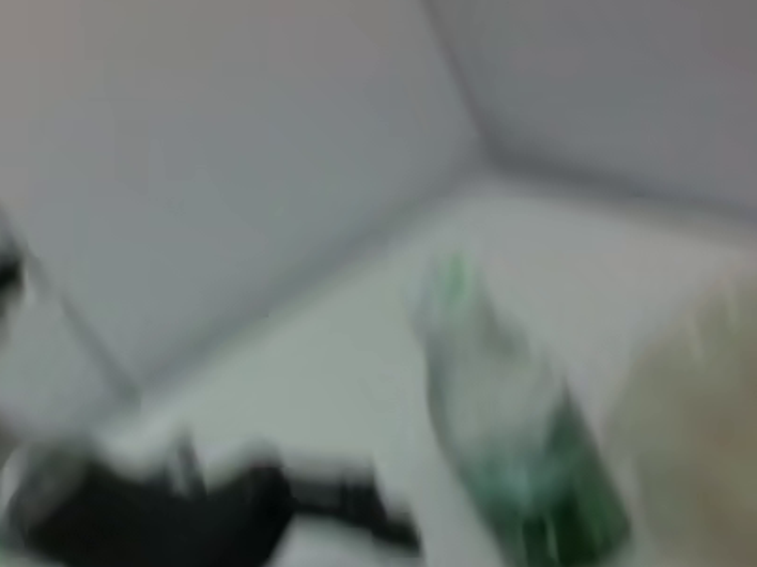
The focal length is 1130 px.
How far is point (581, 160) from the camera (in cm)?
83.4
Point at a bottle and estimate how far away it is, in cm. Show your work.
Location: (513, 434)
Edge pixels: (446, 453), (569, 393)
Apparent size = sqrt((569 - 446)^2 + (453 - 393)^2) = 137 px
Physical size ≈ 5.4 cm
Depth = focal length * physical size / apparent size = 1130 * 5.4 / 137 = 44.5 cm
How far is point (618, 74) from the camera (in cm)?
72.0
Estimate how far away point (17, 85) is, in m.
0.793
